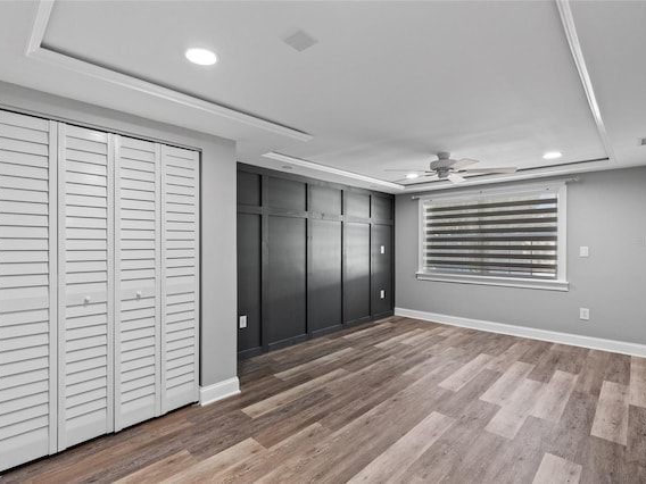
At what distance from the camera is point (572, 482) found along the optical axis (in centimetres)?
198

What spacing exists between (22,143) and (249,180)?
2.23 m

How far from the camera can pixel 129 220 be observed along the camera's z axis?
2.44 m

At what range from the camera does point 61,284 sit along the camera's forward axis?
2142mm

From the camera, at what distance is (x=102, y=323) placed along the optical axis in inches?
91.6

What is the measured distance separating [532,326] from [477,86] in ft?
13.0

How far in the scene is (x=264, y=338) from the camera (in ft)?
13.6

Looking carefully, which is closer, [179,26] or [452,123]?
[179,26]

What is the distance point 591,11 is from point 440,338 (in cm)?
417

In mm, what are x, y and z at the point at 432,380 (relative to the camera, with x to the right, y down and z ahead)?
(1060, 1340, 3406)

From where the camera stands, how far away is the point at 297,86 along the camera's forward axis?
6.95 ft

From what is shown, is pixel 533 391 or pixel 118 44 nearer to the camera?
pixel 118 44

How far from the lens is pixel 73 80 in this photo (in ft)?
6.27

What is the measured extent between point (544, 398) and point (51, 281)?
3.83m

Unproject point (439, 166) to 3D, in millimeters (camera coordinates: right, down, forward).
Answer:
(1210, -787, 3663)

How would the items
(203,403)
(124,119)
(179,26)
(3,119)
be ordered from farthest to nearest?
(203,403), (124,119), (3,119), (179,26)

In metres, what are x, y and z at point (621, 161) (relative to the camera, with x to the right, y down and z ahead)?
(3.25, -0.87, 3.89)

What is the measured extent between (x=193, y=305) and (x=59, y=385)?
99 centimetres

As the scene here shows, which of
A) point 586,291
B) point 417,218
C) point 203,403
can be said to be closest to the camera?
point 203,403

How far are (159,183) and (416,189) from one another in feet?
13.7

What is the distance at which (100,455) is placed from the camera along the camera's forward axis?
2.16 meters

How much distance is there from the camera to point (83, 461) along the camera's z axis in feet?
6.86
